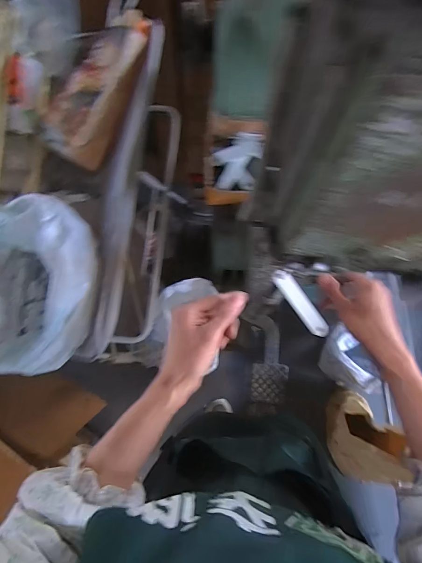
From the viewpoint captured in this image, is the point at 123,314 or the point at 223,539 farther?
the point at 123,314

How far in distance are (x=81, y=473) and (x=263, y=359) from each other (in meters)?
0.98

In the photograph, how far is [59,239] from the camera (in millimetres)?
494

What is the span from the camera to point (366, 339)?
364mm

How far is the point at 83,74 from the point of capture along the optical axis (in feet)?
2.35

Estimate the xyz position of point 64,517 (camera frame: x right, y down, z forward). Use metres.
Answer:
(-0.129, 0.207, 0.289)

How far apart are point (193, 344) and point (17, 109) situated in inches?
28.90

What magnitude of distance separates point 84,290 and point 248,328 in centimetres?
80.7

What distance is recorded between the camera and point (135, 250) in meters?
1.28

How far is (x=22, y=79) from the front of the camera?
2.417 ft

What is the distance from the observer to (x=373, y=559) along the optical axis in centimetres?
26.2

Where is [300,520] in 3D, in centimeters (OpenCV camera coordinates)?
(8.2, 21.8, 30.0)

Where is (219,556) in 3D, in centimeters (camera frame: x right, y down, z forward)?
(0.5, 18.3, 21.9)

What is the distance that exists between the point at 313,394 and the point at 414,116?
1.56 m

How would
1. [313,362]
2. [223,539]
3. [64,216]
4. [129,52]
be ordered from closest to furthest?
1. [223,539]
2. [64,216]
3. [129,52]
4. [313,362]

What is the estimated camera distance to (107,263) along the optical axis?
22.30 inches

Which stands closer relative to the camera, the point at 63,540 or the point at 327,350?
the point at 63,540

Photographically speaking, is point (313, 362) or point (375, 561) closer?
point (375, 561)

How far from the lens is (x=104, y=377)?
1.12 m

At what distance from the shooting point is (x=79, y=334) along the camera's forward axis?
56.1 centimetres

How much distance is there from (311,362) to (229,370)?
0.43 meters

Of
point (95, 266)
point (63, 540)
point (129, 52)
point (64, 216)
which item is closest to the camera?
point (63, 540)

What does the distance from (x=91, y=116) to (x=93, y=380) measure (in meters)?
0.81
